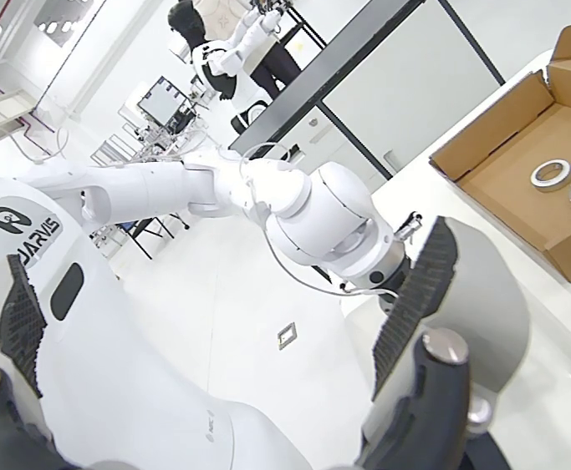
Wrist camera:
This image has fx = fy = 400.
Weighing the point at (153, 320) against the point at (294, 227) for camera distance, the nearer is the point at (294, 227).
Between the point at (310, 359) and the point at (201, 365), the one closer to the camera is the point at (310, 359).
Of the point at (262, 255) and the point at (105, 441), the more remote from the camera is the point at (262, 255).
In the real scene, the point at (10, 225) and the point at (262, 255) are separated by 2.65 m, point to point.
Seen from the camera, the point at (10, 225) lies at a depth of 0.30 m.
In the real scene, the point at (201, 365) and the point at (153, 320) are separated by 1.21 m, point to point.
